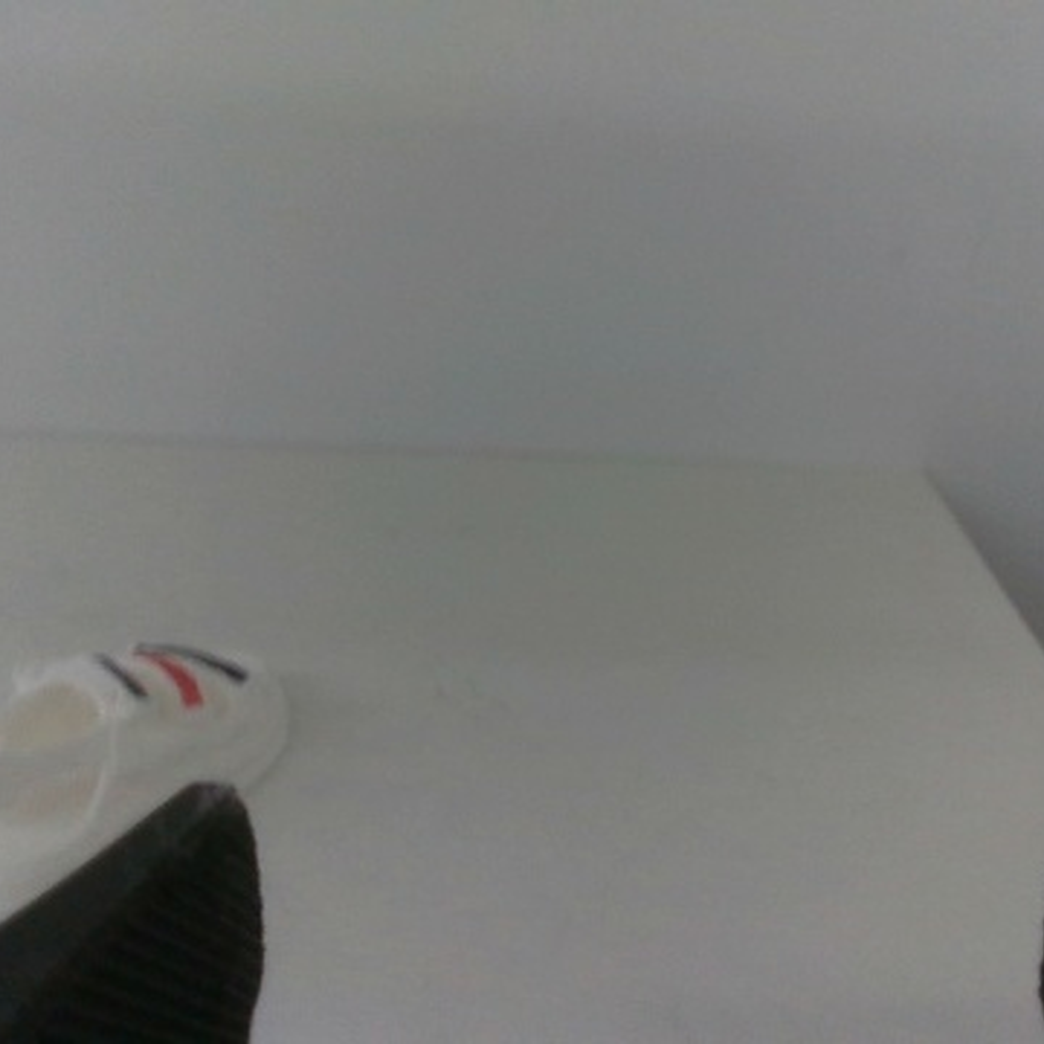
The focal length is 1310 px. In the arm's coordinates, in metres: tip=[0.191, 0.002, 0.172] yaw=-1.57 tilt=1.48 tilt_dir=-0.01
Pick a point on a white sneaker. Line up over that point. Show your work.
White sneaker: pixel (85, 772)
Spot straight below the gripper: below the picture
Gap right in the picture ≈ -0.140 m
Gap up in the picture ≈ 0.217 m
Picture right, in the arm's axes = (cos(yaw), sin(yaw)) = (cos(-1.57), sin(-1.57)) = (0.001, -1.000)
Picture up, in the arm's axes = (-sin(yaw), cos(yaw)) = (1.000, 0.001)
Move = gap right × picture right + gap up × picture up = -0.140 × (0.001, -1.000) + 0.217 × (1.000, 0.001) = (0.217, 0.140) m
Target = tip + move = (0.191, 0.002) + (0.217, 0.140) = (0.408, 0.142) m
Length of the move = √(0.217² + 0.140²) = 0.258 m
Lined up to begin with (within 0.02 m)? 0.258 ≥ 0.02, so no
